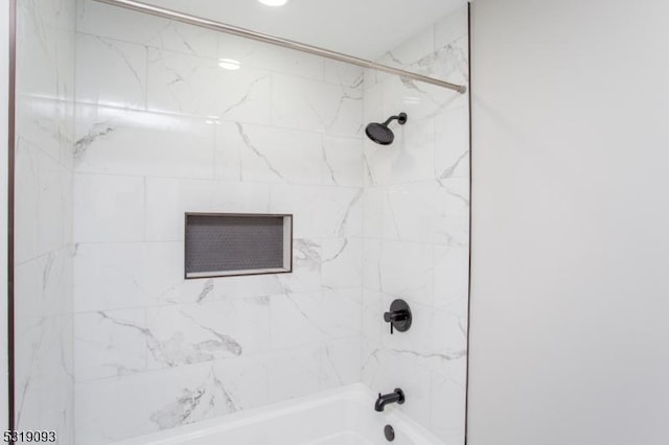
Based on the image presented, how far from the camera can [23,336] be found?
0.84 metres

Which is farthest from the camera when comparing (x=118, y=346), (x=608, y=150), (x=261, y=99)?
(x=261, y=99)

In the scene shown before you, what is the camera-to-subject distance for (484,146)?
1.48 metres

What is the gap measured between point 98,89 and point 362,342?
77.5 inches

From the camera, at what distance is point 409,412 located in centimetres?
184

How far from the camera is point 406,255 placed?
1.90 meters

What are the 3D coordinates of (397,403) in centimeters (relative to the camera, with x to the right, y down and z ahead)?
(35, 100, 190)

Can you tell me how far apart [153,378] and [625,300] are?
193 cm

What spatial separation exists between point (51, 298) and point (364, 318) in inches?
62.9

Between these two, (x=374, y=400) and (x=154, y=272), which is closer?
(x=154, y=272)

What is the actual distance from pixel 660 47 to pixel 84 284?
2.23 metres

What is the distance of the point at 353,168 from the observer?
220cm

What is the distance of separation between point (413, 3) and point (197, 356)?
199 cm

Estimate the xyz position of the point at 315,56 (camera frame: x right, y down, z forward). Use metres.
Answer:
(-0.12, -0.99, 2.08)

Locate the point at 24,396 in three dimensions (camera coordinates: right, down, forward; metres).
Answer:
(-0.76, 0.43, 0.85)

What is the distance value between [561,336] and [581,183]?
0.53 m

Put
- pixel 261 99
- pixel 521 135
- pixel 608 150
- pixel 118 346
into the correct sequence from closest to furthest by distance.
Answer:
pixel 608 150
pixel 521 135
pixel 118 346
pixel 261 99

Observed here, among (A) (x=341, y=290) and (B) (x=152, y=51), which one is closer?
(B) (x=152, y=51)

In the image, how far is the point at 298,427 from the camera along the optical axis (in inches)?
77.8

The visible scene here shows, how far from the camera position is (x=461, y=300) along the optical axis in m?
1.58

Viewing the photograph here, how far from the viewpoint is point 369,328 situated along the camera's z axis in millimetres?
2174

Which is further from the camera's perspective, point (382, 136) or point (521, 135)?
point (382, 136)

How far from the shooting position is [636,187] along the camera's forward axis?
1019mm
